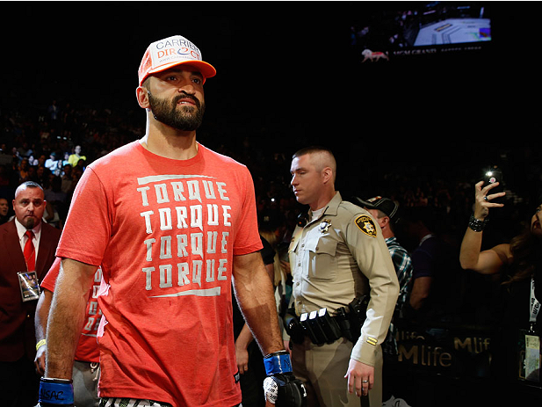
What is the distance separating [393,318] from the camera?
413 centimetres

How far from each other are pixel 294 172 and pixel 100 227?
6.40ft

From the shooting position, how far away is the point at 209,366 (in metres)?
1.83

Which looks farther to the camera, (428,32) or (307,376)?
(428,32)

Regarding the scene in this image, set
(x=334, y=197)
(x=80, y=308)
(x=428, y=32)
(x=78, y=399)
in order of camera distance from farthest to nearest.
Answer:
(x=428, y=32), (x=334, y=197), (x=78, y=399), (x=80, y=308)

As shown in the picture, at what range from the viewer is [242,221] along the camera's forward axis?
2.13 m

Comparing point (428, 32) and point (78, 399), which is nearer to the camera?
point (78, 399)

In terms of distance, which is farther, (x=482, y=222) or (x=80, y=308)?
(x=482, y=222)

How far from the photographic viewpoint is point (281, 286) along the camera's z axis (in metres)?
5.18

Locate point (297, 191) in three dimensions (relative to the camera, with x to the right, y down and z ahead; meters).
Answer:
(0.17, -0.08, 3.53)

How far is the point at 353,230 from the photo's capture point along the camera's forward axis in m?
3.19

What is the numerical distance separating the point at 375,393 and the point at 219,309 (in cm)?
161

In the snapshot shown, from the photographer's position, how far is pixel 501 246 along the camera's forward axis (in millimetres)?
3497

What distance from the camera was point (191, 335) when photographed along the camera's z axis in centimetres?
181

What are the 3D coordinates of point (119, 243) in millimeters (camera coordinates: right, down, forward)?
(-516, 135, 1825)

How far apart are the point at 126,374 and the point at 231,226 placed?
0.63 m

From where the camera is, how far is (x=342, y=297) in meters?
3.24

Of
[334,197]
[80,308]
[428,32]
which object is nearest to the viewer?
[80,308]

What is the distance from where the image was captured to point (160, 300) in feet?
5.88

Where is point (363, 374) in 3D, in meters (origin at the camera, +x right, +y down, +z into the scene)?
(0.48, 0.90, 2.84)

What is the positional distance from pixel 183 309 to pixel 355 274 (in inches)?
65.9

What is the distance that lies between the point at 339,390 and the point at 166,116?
6.50 ft

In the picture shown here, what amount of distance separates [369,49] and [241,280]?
58.3ft
